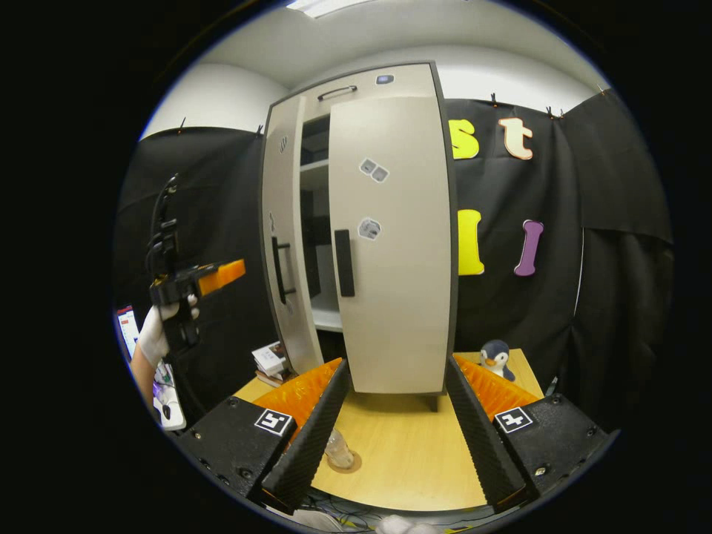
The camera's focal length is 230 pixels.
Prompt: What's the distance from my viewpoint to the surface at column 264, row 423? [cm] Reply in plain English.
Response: In this image, the depth of the surface at column 264, row 423 is roughly 6.1 cm.

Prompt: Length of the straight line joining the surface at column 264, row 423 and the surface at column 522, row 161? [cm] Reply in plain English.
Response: The estimated distance from the surface at column 522, row 161 to the surface at column 264, row 423 is 117.0 cm.

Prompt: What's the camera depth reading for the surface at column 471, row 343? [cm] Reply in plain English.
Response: Along the camera's viewing axis, the surface at column 471, row 343 is 92.4 cm out.

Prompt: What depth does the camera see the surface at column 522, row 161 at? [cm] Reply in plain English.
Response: The depth of the surface at column 522, row 161 is 67.4 cm.

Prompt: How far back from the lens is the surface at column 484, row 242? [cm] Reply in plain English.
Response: The surface at column 484, row 242 appears at a camera distance of 82.4 cm.

